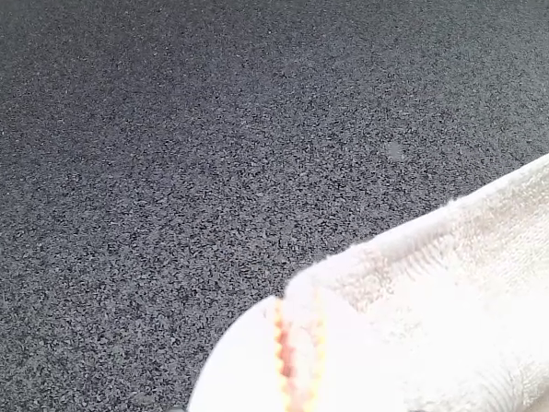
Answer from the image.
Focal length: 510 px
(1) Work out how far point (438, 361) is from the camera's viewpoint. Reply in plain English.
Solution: Relative to the camera, point (438, 361) sits at a depth of 18.9 cm.
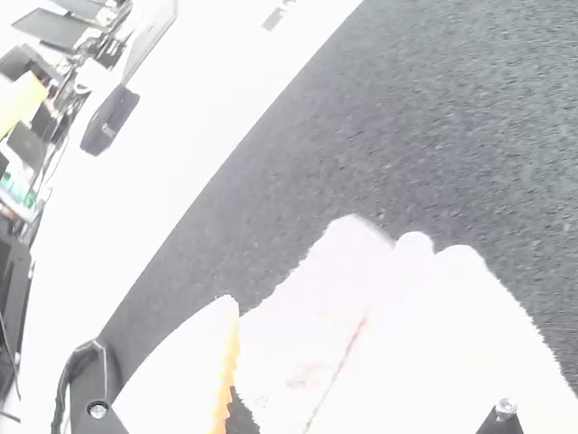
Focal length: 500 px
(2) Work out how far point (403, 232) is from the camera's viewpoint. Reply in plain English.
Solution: Relative to the camera, point (403, 232) sits at a depth of 21.4 cm.
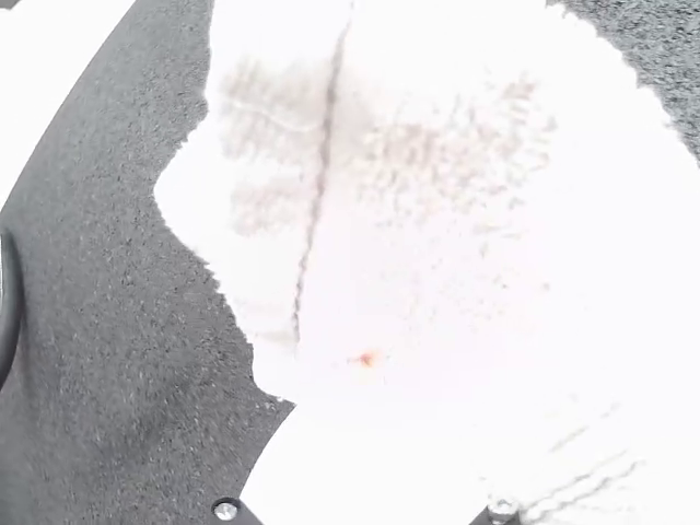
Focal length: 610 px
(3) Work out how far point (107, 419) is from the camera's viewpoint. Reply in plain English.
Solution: Relative to the camera, point (107, 419) sits at a depth of 21.1 cm.
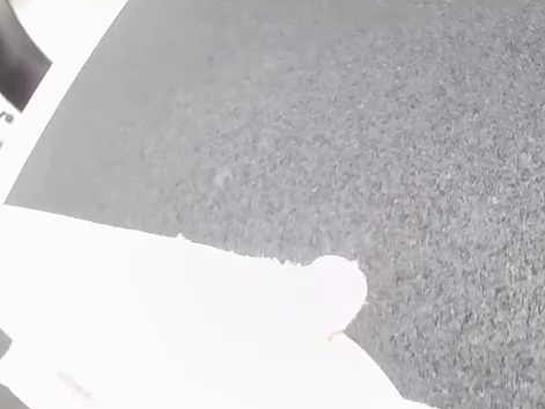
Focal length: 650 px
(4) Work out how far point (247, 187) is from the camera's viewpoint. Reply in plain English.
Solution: Relative to the camera, point (247, 187) sits at a depth of 39.0 cm.
